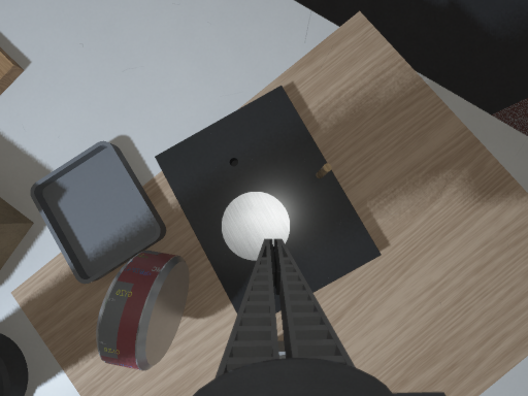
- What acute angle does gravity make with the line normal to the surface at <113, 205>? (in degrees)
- 0 deg.
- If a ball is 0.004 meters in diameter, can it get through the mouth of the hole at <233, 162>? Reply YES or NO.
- YES.
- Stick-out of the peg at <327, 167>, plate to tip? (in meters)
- 0.038 meters.
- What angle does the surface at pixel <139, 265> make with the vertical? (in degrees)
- 31 deg.
